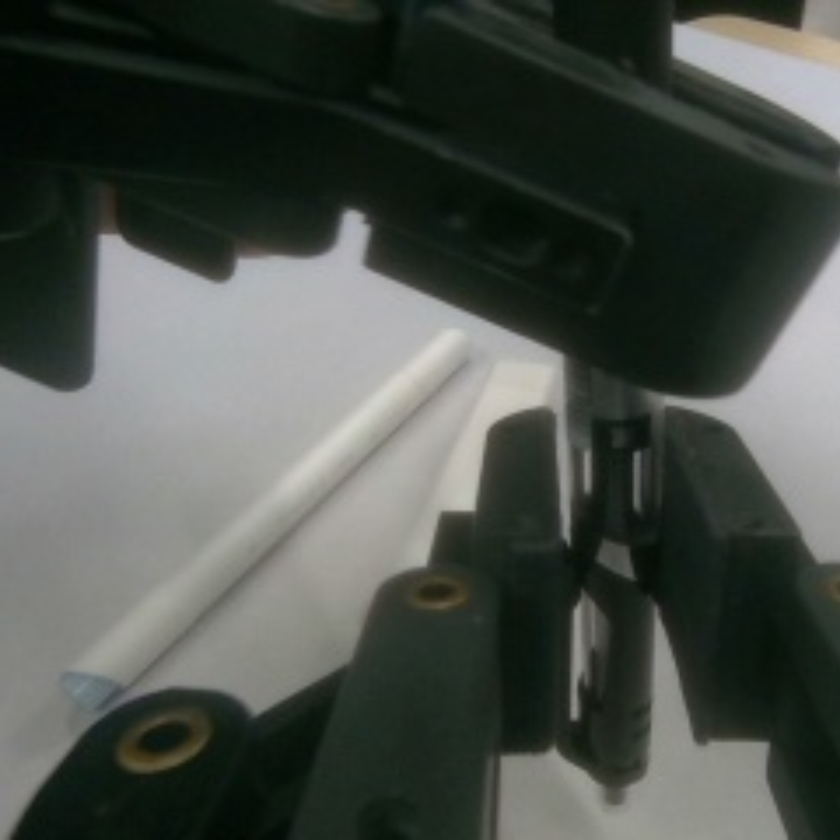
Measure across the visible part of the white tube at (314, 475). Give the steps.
True span ≈ 14.2 cm
Opposite edges: (76, 698), (463, 338)
Span in the image = √((463 - 76)² + (698 - 338)²) = 529 px
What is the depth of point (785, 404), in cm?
22.7
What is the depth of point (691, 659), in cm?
8.1
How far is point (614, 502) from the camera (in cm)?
8.7
